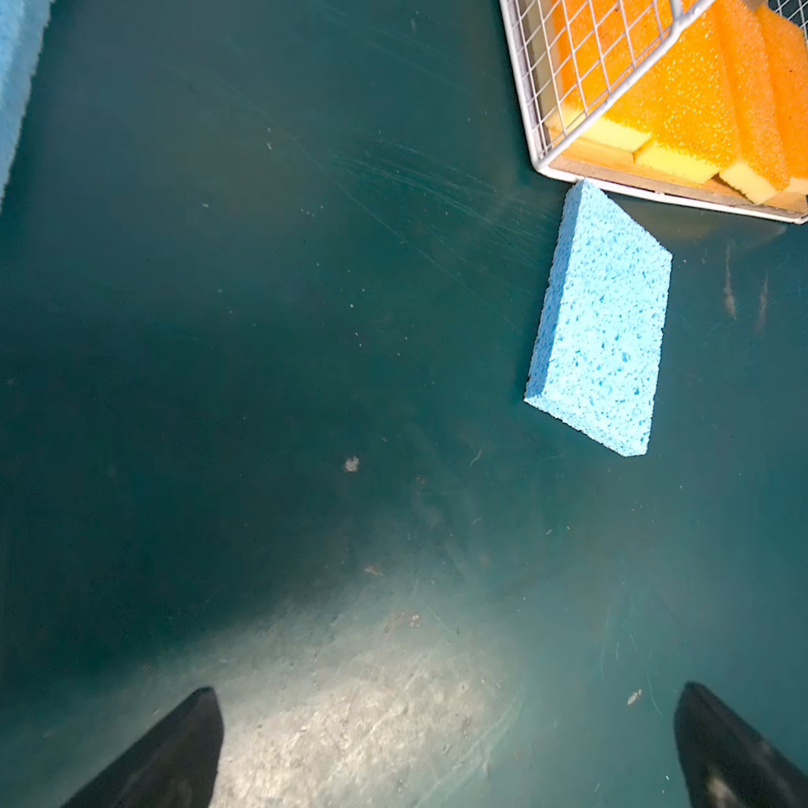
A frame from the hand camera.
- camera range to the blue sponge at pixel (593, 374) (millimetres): 225
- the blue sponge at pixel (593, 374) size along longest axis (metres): 0.118
